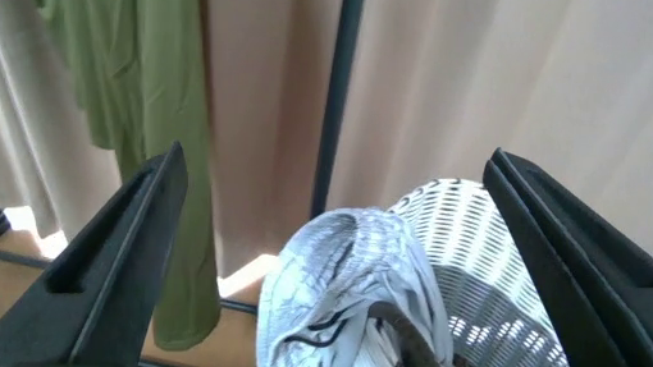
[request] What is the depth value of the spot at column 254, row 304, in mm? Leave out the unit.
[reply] 846
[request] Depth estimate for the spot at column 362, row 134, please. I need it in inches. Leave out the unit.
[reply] 28.4
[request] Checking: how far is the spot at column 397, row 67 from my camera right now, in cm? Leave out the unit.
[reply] 64.1
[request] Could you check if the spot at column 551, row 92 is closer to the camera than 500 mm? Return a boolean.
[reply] False
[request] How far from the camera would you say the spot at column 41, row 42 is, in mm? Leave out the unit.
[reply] 611
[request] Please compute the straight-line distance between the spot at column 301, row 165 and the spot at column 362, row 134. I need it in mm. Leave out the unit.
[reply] 124
